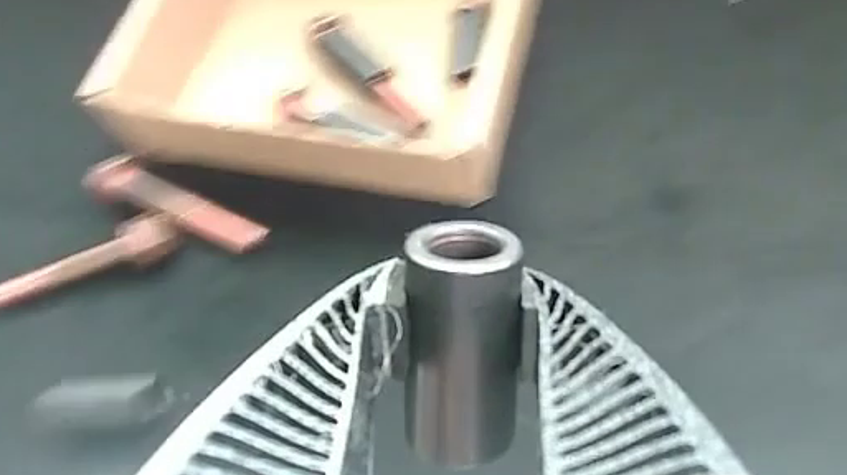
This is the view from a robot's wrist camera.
the upright black sleeve len (cm)	4
the upright black sleeve depth (from camera) (cm)	12
grip width for the upright black sleeve (cm)	2
camera range to the box (cm)	34
